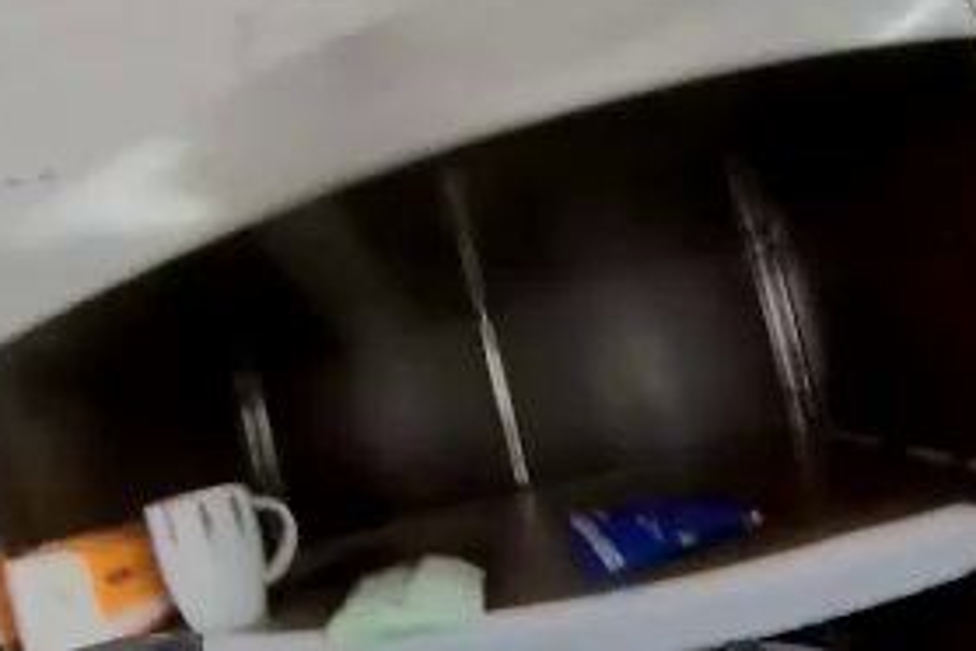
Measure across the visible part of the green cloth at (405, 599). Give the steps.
True size ~ 9.5 cm
Endpoints: (334, 614), (485, 583)
Apparent size = sqrt((485 - 334)**2 + (614 - 583)**2) = 154 px
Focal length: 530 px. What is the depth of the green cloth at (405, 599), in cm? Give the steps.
Depth = focal length * true size / apparent size = 530 * 9.5 / 154 = 32.7 cm
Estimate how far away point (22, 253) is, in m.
0.285
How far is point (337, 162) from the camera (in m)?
0.232
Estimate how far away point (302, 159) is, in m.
0.235
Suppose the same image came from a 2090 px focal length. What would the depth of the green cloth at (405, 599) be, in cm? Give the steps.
Depth = focal length * true size / apparent size = 2090 * 9.5 / 154 = 128.9 cm
